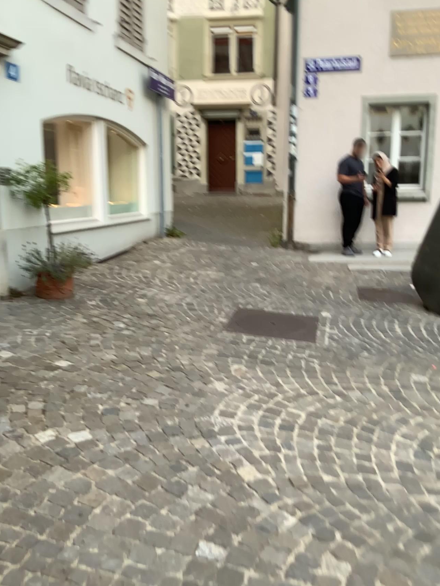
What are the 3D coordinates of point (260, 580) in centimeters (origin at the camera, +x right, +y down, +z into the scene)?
(14, 102, 194)

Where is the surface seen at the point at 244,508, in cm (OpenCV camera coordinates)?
(11, 92, 234)

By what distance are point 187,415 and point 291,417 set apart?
0.62m

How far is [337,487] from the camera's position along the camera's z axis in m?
2.59

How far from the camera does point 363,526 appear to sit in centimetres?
233

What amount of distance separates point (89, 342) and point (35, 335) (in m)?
0.46

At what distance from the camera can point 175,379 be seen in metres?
3.68

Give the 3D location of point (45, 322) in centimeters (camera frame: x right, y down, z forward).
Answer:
(-150, 25, 470)

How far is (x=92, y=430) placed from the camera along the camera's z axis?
9.33ft

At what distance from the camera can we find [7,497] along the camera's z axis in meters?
2.25

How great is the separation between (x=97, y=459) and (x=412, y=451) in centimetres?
171

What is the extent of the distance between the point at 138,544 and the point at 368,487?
3.85 ft

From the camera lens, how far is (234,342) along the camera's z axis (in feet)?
15.0

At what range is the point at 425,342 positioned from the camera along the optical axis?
492 cm

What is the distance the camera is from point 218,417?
3.16 m

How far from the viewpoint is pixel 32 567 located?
74.5 inches

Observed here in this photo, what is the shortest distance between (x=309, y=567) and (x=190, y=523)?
0.49 metres
